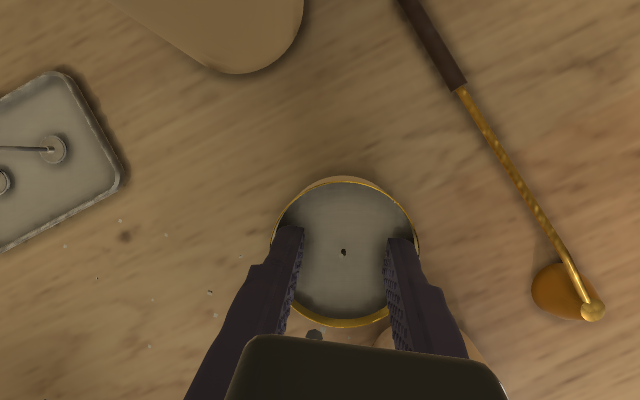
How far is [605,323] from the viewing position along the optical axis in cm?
20.8

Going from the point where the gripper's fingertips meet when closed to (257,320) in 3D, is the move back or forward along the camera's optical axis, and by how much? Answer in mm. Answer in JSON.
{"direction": "back", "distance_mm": 66}

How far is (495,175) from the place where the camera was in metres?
0.202

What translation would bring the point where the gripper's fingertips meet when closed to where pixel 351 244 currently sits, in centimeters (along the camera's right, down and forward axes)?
(0.3, -0.2, 0.2)

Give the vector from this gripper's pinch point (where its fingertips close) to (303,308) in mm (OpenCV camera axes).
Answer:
(-18, 26, 3)

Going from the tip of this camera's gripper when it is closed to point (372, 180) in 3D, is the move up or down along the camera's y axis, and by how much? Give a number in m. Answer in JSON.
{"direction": "up", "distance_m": 0.032}

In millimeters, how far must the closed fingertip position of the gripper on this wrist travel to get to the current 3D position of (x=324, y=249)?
9

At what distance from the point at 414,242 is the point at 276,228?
6.0 centimetres

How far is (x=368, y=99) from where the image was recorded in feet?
0.659

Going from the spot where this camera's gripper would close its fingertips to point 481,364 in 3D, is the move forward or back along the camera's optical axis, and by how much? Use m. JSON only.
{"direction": "back", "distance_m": 0.120}

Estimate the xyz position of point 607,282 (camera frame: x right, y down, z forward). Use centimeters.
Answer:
(15.3, 4.4, 20.6)

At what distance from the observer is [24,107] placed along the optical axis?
0.208m

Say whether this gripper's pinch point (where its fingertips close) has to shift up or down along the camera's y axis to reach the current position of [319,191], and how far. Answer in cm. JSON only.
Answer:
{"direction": "up", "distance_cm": 2.5}

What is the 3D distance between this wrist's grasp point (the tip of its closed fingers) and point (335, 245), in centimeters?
0.4

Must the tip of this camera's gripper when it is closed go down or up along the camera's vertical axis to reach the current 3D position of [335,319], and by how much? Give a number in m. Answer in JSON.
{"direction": "down", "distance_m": 0.032}

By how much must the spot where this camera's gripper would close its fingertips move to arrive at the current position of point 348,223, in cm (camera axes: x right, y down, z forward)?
(0.2, -1.1, 0.0)

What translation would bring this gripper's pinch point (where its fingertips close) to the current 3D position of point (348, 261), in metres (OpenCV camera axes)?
(0.002, 0.006, 0.003)

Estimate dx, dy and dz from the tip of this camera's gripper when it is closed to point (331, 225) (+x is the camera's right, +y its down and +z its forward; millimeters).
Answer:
(-5, -10, 1)

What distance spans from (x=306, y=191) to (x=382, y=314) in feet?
0.203

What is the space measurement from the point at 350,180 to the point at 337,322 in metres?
0.062
